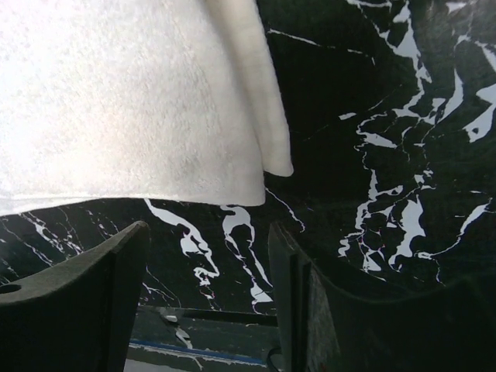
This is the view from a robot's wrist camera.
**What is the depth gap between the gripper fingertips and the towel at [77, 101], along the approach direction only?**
5.3 cm

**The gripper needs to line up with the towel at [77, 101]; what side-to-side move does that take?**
6.2 cm to the left

